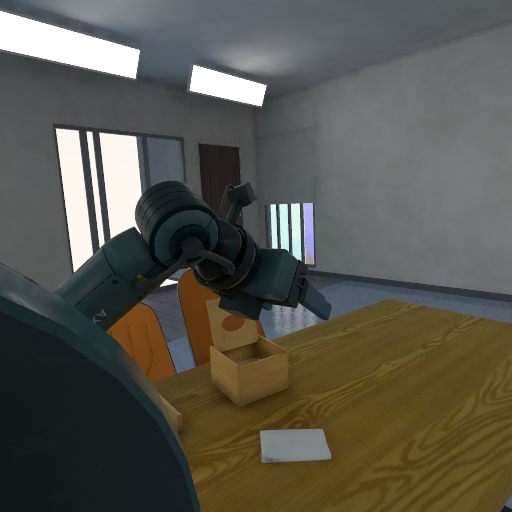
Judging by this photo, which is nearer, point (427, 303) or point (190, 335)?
point (190, 335)

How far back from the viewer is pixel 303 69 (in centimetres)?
435.4

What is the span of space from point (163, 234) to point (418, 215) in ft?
14.40

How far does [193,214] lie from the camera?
28.1cm

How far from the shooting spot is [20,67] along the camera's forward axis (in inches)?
138.25

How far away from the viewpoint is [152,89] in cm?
450.5

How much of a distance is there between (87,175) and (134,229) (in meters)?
4.24

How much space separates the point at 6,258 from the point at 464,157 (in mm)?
4791

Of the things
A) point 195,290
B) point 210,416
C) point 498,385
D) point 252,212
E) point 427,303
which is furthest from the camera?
point 252,212

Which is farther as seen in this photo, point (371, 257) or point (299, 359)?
point (371, 257)

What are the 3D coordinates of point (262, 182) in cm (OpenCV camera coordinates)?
(10.6, -119.6, 581.4)

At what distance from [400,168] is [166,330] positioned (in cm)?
321.4

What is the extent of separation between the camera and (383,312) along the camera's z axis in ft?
3.90

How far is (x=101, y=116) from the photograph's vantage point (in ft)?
13.42

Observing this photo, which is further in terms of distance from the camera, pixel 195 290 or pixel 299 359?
pixel 195 290

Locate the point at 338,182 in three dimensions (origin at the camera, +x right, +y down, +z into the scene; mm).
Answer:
(1120, -998, 4852)

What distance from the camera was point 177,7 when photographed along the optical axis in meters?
2.86

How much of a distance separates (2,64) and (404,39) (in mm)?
3961

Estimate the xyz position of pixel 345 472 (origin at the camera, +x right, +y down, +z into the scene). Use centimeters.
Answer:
(12.7, 30.6, 50.5)

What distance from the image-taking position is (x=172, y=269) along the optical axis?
0.944ft

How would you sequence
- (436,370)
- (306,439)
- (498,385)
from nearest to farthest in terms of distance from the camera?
(306,439)
(498,385)
(436,370)

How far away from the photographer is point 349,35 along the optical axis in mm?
3499

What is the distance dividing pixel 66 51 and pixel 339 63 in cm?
289.9
